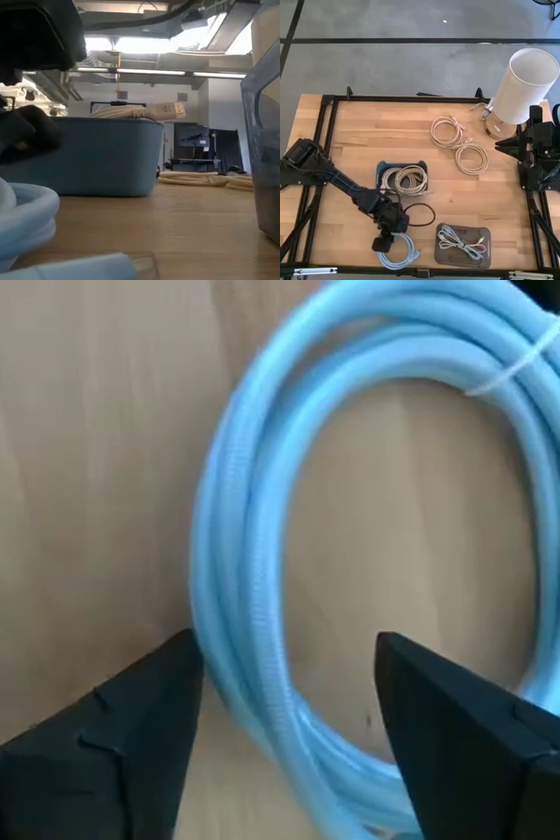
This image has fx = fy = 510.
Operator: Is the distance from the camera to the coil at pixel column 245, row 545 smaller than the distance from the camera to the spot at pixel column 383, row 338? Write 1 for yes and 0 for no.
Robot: 1
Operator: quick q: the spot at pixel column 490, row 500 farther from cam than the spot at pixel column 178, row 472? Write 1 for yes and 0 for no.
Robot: 1
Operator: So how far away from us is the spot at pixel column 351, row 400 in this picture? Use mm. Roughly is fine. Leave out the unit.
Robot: 126
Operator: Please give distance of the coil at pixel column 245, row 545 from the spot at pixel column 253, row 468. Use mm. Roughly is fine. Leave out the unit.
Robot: 17
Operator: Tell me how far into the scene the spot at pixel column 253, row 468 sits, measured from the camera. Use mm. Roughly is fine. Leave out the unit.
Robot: 106
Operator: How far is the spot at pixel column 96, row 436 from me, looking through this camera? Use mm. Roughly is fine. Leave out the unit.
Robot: 99
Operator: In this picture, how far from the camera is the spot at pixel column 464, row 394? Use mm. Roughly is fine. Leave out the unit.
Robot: 142
